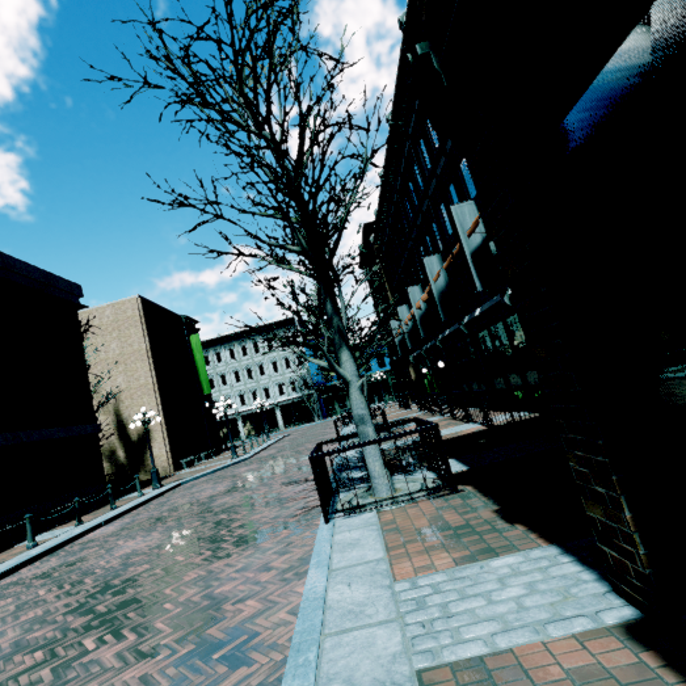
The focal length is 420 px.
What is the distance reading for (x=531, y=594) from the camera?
128 inches

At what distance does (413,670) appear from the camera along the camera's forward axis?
8.82 feet

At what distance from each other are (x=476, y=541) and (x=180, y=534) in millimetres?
6734

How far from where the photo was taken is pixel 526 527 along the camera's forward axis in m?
4.54

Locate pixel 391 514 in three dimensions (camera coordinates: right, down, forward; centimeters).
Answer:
(67, 247, 612)

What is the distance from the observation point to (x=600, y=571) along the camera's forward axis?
11.0 feet

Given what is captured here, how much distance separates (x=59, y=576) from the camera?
7.68 metres

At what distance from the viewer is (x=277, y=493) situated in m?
10.6

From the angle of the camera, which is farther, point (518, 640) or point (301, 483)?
point (301, 483)

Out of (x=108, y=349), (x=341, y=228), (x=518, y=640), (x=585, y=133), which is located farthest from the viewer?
(x=108, y=349)

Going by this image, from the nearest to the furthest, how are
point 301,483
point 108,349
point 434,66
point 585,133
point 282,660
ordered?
1. point 585,133
2. point 434,66
3. point 282,660
4. point 301,483
5. point 108,349

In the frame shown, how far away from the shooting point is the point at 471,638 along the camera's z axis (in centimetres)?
289

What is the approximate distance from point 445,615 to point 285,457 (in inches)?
661

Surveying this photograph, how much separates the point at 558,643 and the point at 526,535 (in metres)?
1.75

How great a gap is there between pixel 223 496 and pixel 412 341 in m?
18.3

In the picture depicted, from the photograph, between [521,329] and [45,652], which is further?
[521,329]

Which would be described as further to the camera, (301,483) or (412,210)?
(412,210)

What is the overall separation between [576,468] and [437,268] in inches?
631

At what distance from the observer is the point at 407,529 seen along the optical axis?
5366 millimetres

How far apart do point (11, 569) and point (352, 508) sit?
811cm

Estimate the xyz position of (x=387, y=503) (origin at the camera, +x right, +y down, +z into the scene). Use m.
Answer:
(0.67, 2.52, 6.68)

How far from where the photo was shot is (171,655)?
3842 millimetres

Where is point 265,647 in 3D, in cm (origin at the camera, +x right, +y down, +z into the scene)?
(-68, 263, 362)
